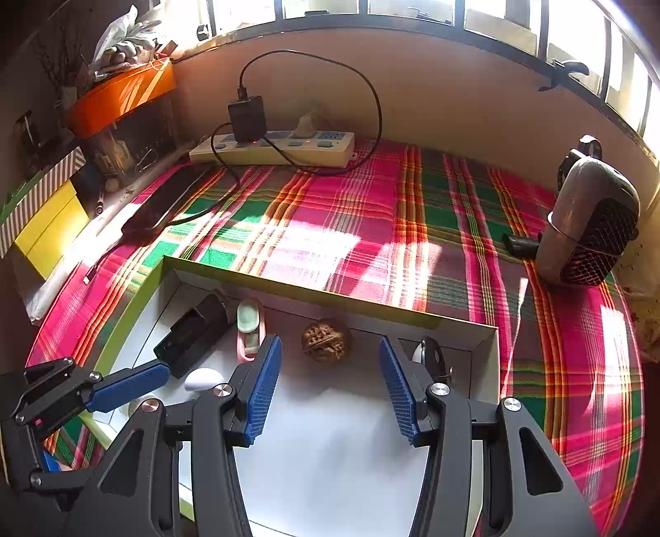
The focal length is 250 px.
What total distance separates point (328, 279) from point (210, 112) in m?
0.46

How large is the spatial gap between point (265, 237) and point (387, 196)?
0.14m

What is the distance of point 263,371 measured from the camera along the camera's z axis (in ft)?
0.29

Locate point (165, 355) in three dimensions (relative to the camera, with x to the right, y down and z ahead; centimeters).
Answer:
(-10.6, 5.1, 13.5)

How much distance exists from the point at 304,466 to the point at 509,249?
25.9 centimetres

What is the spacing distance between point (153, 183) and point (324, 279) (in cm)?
36.8

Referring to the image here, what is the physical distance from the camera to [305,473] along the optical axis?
0.364 ft

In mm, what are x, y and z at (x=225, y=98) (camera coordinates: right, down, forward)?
(-195, -342, 367)

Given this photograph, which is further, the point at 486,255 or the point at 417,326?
the point at 486,255

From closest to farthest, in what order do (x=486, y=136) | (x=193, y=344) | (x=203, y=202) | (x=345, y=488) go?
1. (x=345, y=488)
2. (x=193, y=344)
3. (x=203, y=202)
4. (x=486, y=136)

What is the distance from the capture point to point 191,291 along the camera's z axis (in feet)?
0.62

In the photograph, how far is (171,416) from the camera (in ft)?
0.21

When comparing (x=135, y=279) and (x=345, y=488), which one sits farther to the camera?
(x=135, y=279)

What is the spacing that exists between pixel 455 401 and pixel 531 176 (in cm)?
44.9

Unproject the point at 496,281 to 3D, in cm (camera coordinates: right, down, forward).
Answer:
(14.9, 0.4, 18.8)

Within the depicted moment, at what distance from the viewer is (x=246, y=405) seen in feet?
0.23

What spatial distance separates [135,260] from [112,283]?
3.8 cm

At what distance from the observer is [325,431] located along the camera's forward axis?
12.7 centimetres

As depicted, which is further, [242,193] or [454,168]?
[454,168]

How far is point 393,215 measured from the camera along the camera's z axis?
243 millimetres

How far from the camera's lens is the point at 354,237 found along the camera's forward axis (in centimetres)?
22.4

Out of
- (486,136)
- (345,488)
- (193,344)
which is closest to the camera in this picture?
(345,488)

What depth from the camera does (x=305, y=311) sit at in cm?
16.4
